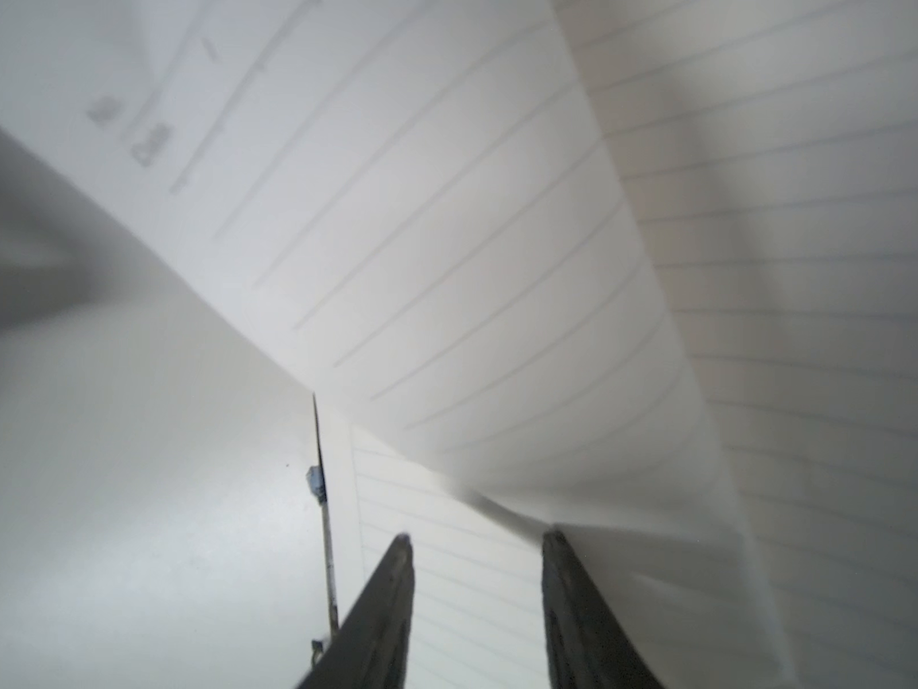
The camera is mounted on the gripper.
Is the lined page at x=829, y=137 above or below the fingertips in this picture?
The lined page at x=829, y=137 appears above the fingertips in the picture.

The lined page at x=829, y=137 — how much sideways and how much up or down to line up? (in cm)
Shift it 5.3 cm to the right and 8.7 cm up.

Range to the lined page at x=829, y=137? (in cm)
Approximately 6.0 cm.

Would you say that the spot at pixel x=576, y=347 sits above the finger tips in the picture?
Yes.

